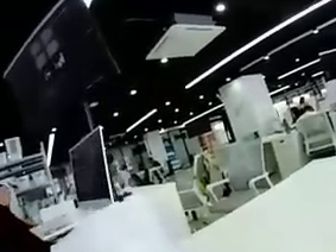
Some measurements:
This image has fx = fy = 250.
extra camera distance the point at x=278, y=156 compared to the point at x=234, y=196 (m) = 1.12
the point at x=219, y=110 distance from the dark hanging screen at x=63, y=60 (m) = 4.89
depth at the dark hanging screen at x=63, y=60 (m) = 0.78
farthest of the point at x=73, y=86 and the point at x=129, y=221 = point at x=73, y=86
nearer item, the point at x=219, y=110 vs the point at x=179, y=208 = point at x=179, y=208
